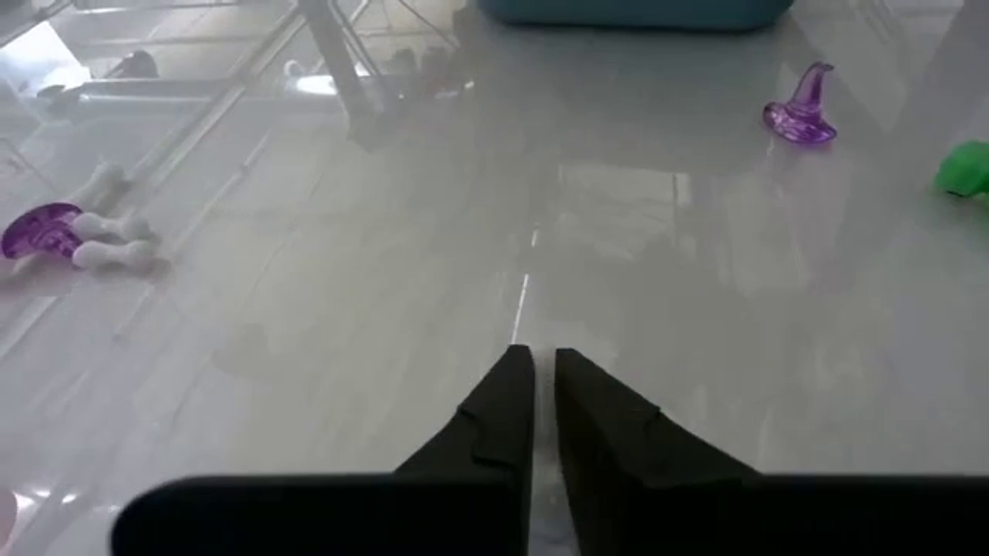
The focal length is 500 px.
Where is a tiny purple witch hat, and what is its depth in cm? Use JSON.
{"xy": [39, 232], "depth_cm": 16.1}
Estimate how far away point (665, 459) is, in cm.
6.1
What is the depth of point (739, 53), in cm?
19.0
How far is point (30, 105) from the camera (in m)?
0.23
